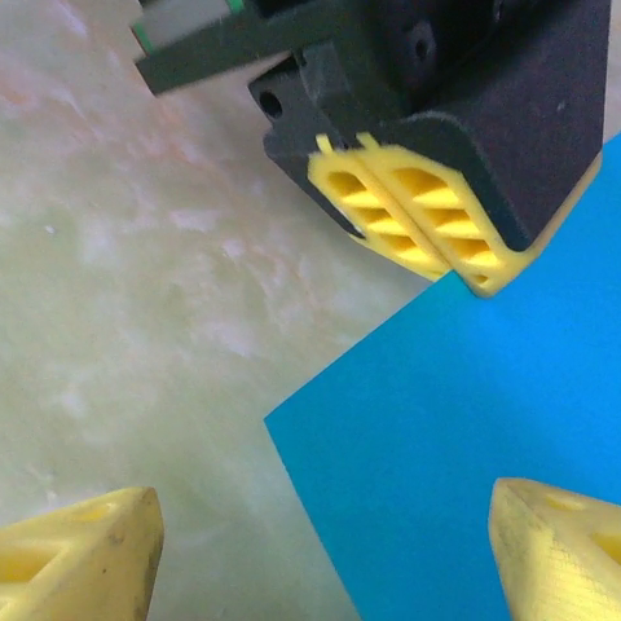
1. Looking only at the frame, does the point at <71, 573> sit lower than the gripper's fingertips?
Yes.
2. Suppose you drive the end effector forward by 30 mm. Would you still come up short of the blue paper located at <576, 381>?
Yes.
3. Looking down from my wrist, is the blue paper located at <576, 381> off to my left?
No.
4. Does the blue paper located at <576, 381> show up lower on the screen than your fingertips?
No.
